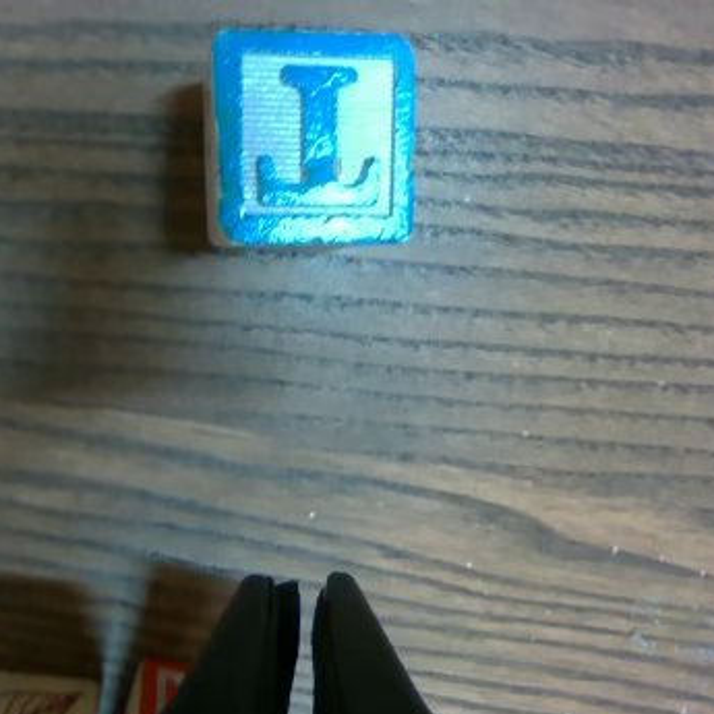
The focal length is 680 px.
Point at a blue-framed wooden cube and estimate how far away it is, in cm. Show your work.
Position in the image: (311, 90)
Edge pixels: (210, 137), (412, 137)
Size in the image = 412 − 210 = 202 px
Actual size ≈ 3.0 cm
Distance = focal length × actual size ÷ size in the image = 680 × 3.0 ÷ 202 = 10.1 cm
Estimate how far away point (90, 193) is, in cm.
12.2
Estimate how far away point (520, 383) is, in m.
0.141
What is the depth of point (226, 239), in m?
0.098
